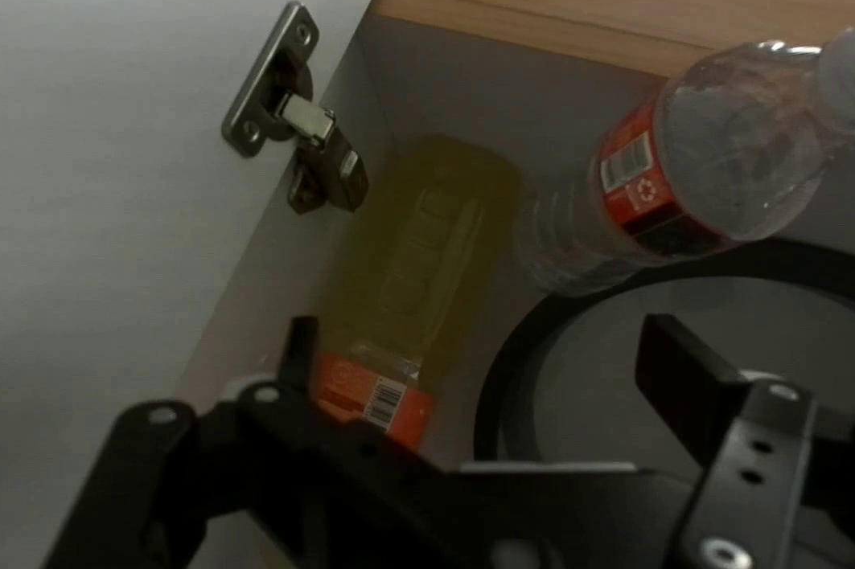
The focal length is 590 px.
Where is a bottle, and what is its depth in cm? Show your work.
Pixel: (427, 238)
Endpoints: (340, 252), (473, 311)
Apparent span = √((473 − 340)² + (311 − 252)²) = 145 px
Physical span ≈ 8.8 cm
Depth = focal length × physical span ÷ apparent span = 590 × 8.8 ÷ 145 = 35.8 cm
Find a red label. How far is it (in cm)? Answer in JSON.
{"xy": [355, 393], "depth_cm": 31.9}
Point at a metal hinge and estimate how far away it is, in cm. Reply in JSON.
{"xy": [273, 112], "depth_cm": 24.7}
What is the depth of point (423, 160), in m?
0.36
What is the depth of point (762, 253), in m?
0.31
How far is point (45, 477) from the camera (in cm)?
20.3
